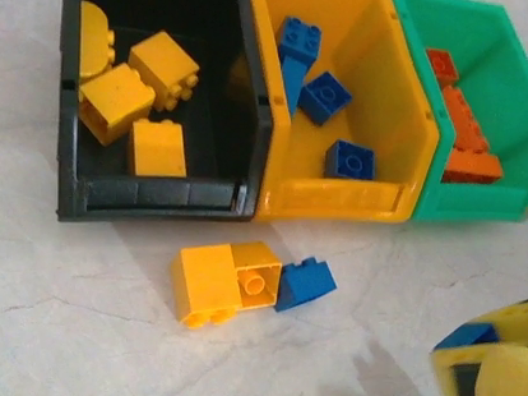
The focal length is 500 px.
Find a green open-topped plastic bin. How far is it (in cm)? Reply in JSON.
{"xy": [500, 87], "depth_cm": 41.9}
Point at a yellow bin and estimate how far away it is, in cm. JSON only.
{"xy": [387, 119], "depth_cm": 37.1}
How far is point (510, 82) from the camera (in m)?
0.410
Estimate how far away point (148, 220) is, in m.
0.330
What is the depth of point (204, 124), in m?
0.372
